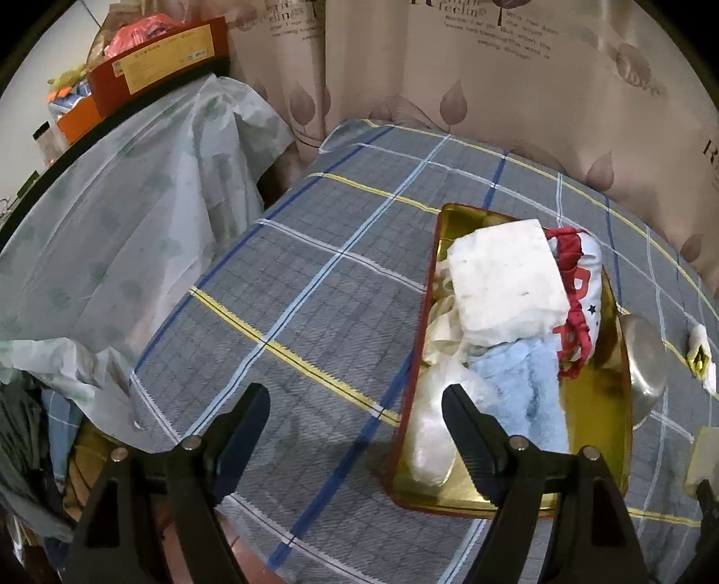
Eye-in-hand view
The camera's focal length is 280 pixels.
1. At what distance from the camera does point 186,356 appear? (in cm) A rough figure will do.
Looks like 21 cm.
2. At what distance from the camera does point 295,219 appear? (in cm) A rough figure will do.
Looks like 29 cm.
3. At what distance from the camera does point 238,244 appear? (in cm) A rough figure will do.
Looks like 27 cm.
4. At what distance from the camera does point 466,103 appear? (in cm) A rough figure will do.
Looks like 35 cm.
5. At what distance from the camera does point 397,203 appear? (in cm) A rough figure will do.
Looks like 30 cm.
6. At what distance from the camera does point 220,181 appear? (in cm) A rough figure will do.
Looks like 58 cm.
